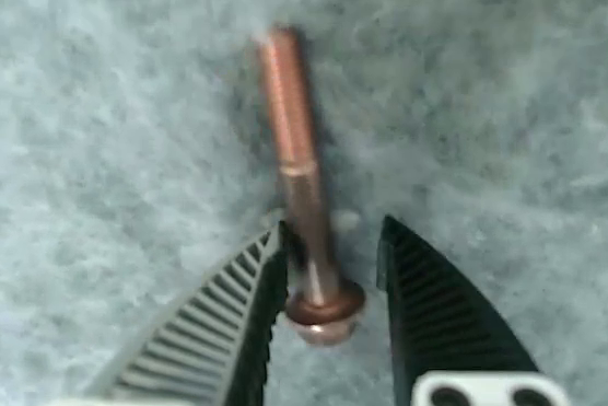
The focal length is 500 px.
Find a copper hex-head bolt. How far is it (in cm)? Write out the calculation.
Pixel: (323, 310)
Opposite edges: (298, 41), (329, 344)
Size in the image = √((329 - 298)² + (344 - 41)²) = 305 px
Physical size ≈ 7.5 cm
Depth = focal length · physical size / size in the image = 500 · 7.5 / 305 = 12.3 cm
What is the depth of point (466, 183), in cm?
12.1
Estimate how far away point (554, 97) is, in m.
0.110
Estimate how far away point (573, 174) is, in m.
0.119
